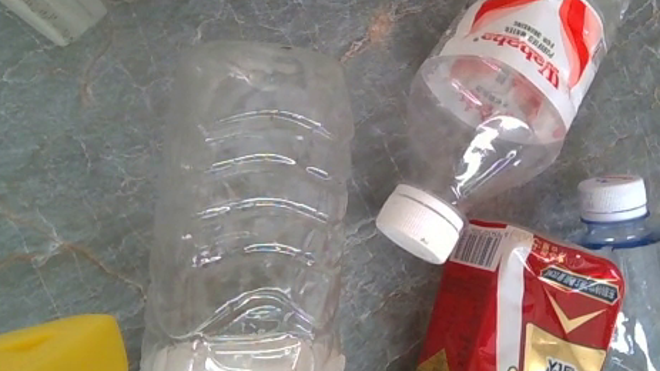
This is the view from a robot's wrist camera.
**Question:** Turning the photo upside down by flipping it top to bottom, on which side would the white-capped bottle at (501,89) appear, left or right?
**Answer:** Right.

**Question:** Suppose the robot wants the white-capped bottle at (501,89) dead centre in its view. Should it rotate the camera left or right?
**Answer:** Right.

